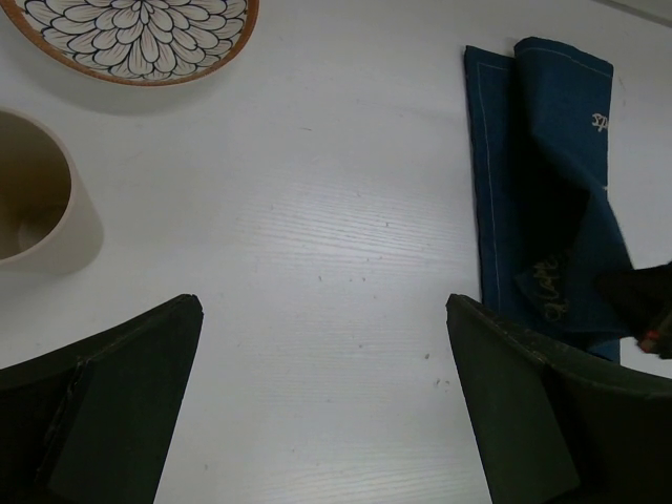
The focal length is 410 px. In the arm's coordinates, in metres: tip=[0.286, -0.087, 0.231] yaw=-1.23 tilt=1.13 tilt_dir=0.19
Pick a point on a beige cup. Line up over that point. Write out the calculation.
Beige cup: pixel (34, 160)
Going straight down, the gripper lands at: (256, 328)
Error right in the picture ≈ -0.151 m
Error up in the picture ≈ 0.099 m
Picture right, in the arm's axes = (cos(yaw), sin(yaw)) = (cos(-1.23), sin(-1.23)) = (0.334, -0.942)
Picture up, in the arm's axes = (-sin(yaw), cos(yaw)) = (0.942, 0.334)
Move = error right · picture right + error up · picture up = -0.151 · (0.334, -0.942) + 0.099 · (0.942, 0.334) = (0.043, 0.175) m
New position = tip + move = (0.286, -0.087) + (0.043, 0.175) = (0.329, 0.088) m
Distance to move = √(0.043² + 0.175²) = 0.180 m
Already lined up (within 0.02 m)? 0.180 ≥ 0.02, so no
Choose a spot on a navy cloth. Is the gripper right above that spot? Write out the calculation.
Navy cloth: pixel (549, 233)
Going straight down, the gripper lands at: (256, 328)
Error right in the picture ≈ 0.327 m
Error up in the picture ≈ 0.108 m
Picture right, in the arm's axes = (cos(yaw), sin(yaw)) = (cos(-1.23), sin(-1.23)) = (0.334, -0.942)
Picture up, in the arm's axes = (-sin(yaw), cos(yaw)) = (0.942, 0.334)
Move = error right · picture right + error up · picture up = 0.327 · (0.334, -0.942) + 0.108 · (0.942, 0.334) = (0.211, -0.272) m
New position = tip + move = (0.286, -0.087) + (0.211, -0.272) = (0.497, -0.359) m
Distance to move = √(0.211² + (-0.272)²) = 0.344 m
Lined up (within 0.02 m)? 0.344 ≥ 0.02, so no
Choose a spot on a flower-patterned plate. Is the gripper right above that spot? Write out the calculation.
Flower-patterned plate: pixel (137, 42)
Going straight down, the gripper lands at: (256, 328)
Error right in the picture ≈ -0.116 m
Error up in the picture ≈ 0.252 m
Picture right, in the arm's axes = (cos(yaw), sin(yaw)) = (cos(-1.23), sin(-1.23)) = (0.334, -0.942)
Picture up, in the arm's axes = (-sin(yaw), cos(yaw)) = (0.942, 0.334)
Move = error right · picture right + error up · picture up = -0.116 · (0.334, -0.942) + 0.252 · (0.942, 0.334) = (0.199, 0.193) m
New position = tip + move = (0.286, -0.087) + (0.199, 0.193) = (0.485, 0.106) m
Distance to move = √(0.199² + 0.193²) = 0.277 m
Lined up (within 0.02 m)? 0.277 ≥ 0.02, so no
